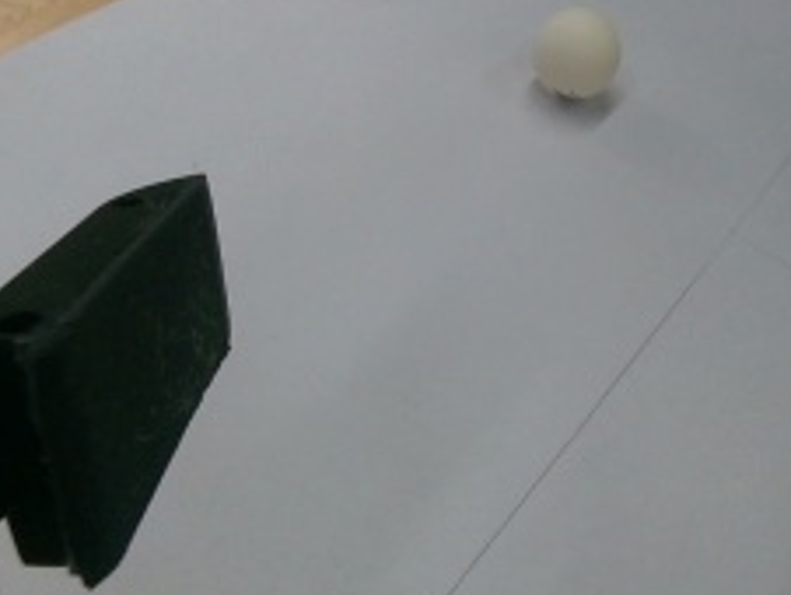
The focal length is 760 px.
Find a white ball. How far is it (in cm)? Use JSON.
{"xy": [575, 54], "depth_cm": 32.9}
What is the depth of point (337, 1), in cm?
38.5
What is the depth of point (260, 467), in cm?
23.0
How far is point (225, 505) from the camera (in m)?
0.222
